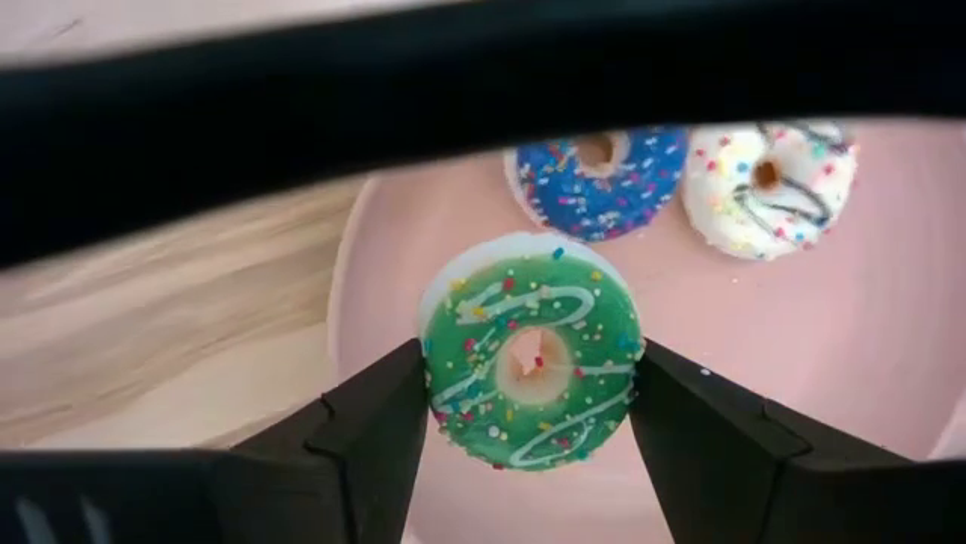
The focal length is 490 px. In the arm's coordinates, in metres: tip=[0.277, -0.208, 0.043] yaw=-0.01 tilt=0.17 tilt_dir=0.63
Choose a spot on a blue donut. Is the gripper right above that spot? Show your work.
Blue donut: at (592, 201)
Going straight down, the gripper lands at: (531, 362)
Offset right in the image: about 0.029 m
Offset up in the image: about 0.031 m
Image right, in the arm's axes = (cos(yaw), sin(yaw)) = (cos(-0.01), sin(-0.01)) = (1.000, -0.010)
Image up, in the arm's axes = (-sin(yaw), cos(yaw)) = (0.010, 1.000)
Move = offset right * image right + offset up * image up = 0.029 * (1.000, -0.010) + 0.031 * (0.010, 1.000) = (0.029, 0.031) m
Goal = tip + move = (0.277, -0.208) + (0.029, 0.031) = (0.306, -0.177) m
Length of the move = sqrt(0.029^2 + 0.031^2) = 0.042 m
Lined up (within 0.02 m)? 0.042 >= 0.02, so no
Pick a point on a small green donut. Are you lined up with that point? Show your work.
Small green donut: at (532, 293)
Going straight down, the gripper lands at: (531, 362)
Offset right in the image: about -0.002 m
Offset up in the image: about 0.019 m
Image right, in the arm's axes = (cos(yaw), sin(yaw)) = (cos(-0.01), sin(-0.01)) = (1.000, -0.010)
Image up, in the arm's axes = (-sin(yaw), cos(yaw)) = (0.010, 1.000)
Move = offset right * image right + offset up * image up = -0.002 * (1.000, -0.010) + 0.019 * (0.010, 1.000) = (-0.002, 0.019) m
Goal = tip + move = (0.277, -0.208) + (-0.002, 0.019) = (0.275, -0.189) m
Length of the move = sqrt((-0.002)^2 + 0.019^2) = 0.019 m
Lined up (within 0.02 m)? 0.019 < 0.02, so yes
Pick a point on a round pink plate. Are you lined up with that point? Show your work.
Round pink plate: at (830, 325)
Going straight down, the gripper lands at: (531, 362)
Offset right in the image: about 0.125 m
Offset up in the image: about -0.016 m, after correcting for the viewing angle (in raw pixels, the point is above the landing spot)
Image right, in the arm's axes = (cos(yaw), sin(yaw)) = (cos(-0.01), sin(-0.01)) = (1.000, -0.010)
Image up, in the arm's axes = (-sin(yaw), cos(yaw)) = (0.010, 1.000)
Move = offset right * image right + offset up * image up = 0.125 * (1.000, -0.010) + (-0.016) * (0.010, 1.000) = (0.125, -0.017) m
Goal = tip + move = (0.277, -0.208) + (0.125, -0.017) = (0.402, -0.225) m
Length of the move = sqrt(0.125^2 + (-0.017)^2) = 0.126 m
Lined up (within 0.02 m)? 0.126 >= 0.02, so no
